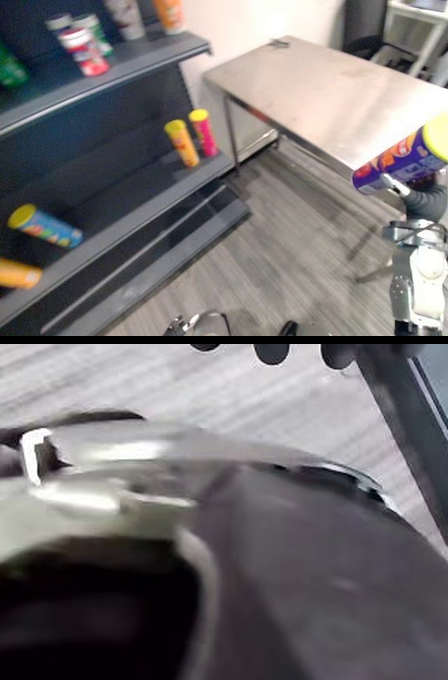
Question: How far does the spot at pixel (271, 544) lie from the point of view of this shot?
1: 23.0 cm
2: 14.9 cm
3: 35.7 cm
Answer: 2

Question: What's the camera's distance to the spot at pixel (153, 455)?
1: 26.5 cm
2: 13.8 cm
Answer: 1

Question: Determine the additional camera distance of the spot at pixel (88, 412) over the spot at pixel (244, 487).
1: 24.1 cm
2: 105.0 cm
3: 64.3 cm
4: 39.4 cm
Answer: 4

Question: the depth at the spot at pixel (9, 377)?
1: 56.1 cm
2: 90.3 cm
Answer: 1

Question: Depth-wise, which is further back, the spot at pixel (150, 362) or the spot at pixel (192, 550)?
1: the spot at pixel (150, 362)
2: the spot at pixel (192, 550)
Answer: 1

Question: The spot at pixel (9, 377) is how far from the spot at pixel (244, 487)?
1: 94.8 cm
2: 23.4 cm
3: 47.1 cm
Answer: 3

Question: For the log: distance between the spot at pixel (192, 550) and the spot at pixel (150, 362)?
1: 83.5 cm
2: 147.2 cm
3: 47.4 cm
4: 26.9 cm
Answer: 3

